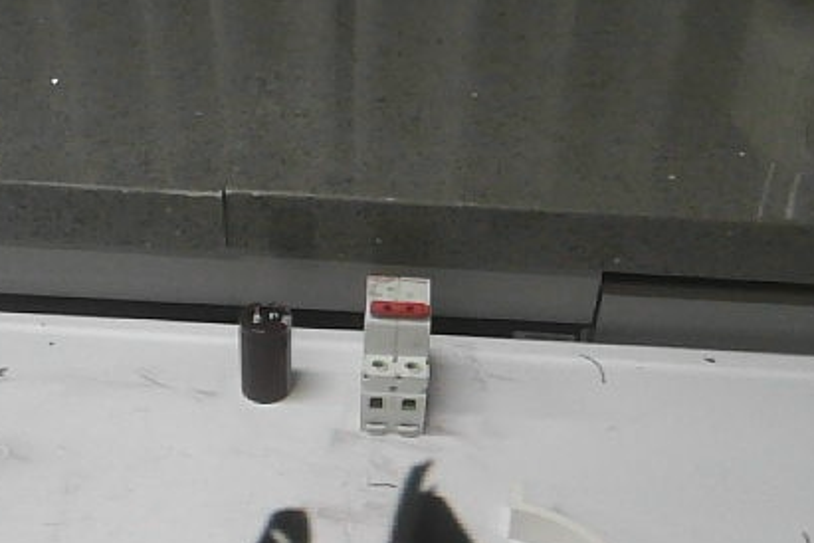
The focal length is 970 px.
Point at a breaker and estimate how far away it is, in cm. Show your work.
Pixel: (393, 377)
Endpoints: (393, 430), (398, 278)
Apparent span = √((398 − 393)² + (430 − 278)²) = 152 px
True span ≈ 8.3 cm
Depth = focal length × true span / apparent span = 970 × 8.3 / 152 = 53.0 cm
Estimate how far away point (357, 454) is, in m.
0.525
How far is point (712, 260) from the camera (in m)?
0.563
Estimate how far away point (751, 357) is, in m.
0.602
